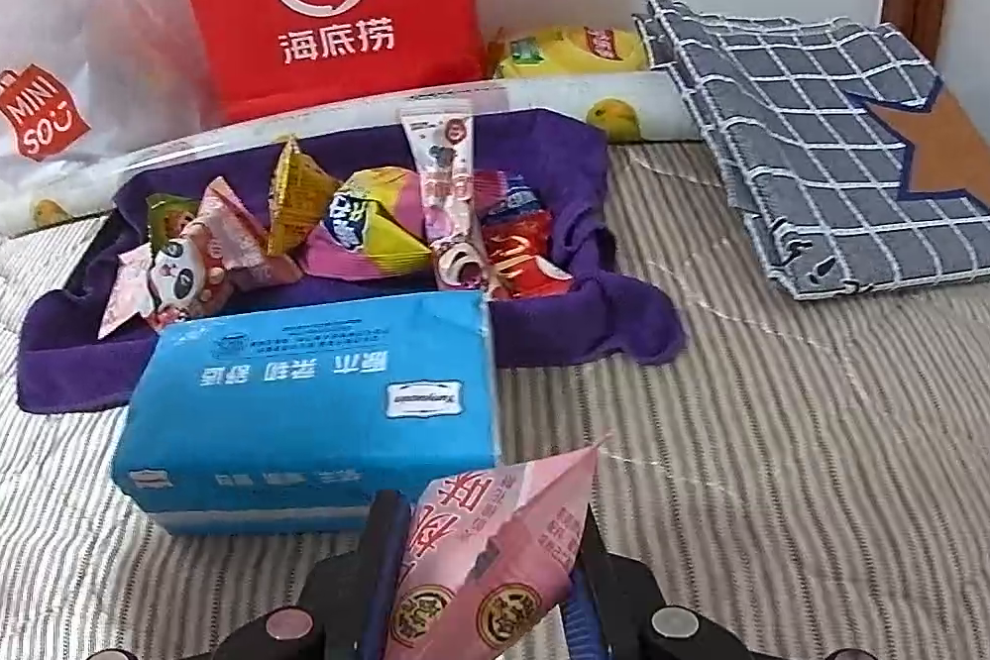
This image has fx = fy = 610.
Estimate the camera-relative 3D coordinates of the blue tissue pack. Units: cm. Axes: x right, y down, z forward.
-7.4, 2.4, 21.8
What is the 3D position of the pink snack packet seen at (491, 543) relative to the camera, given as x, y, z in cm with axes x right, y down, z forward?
0.2, 2.9, 9.2
